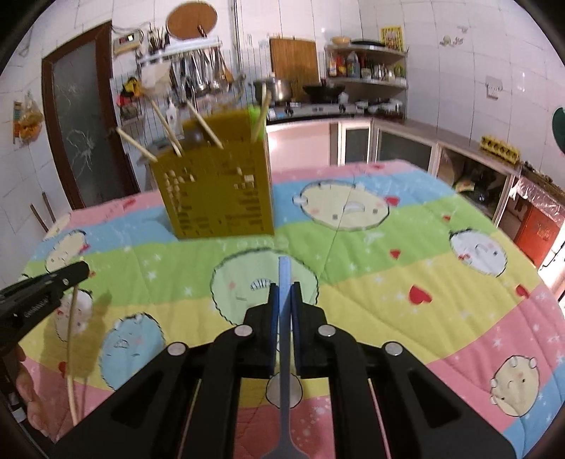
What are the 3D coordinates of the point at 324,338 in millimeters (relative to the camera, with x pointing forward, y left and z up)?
(73, -15, -40)

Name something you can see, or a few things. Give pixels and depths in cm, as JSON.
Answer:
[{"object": "holder", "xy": [219, 187], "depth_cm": 26.4}, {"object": "blue utensil", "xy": [284, 318], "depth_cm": 10.3}]

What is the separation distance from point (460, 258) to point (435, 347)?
0.133 m

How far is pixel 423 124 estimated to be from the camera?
1.389 metres

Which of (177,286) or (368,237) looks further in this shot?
(368,237)

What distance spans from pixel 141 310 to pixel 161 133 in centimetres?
150.9

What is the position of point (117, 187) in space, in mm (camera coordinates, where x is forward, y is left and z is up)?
(1289, 1279, 343)

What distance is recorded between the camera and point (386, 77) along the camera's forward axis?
135.8 centimetres

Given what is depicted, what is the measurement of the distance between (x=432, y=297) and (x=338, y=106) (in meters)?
1.463

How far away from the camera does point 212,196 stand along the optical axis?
0.885 ft

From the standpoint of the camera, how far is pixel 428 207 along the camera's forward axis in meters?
0.308

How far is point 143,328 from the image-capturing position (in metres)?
0.184

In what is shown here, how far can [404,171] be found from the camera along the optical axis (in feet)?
1.397

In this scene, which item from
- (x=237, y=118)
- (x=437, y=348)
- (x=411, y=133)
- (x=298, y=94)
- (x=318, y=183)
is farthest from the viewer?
(x=298, y=94)

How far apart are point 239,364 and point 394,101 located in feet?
7.056

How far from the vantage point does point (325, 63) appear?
1.506m

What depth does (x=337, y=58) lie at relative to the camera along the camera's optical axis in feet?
4.808

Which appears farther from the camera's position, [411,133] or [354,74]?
[354,74]
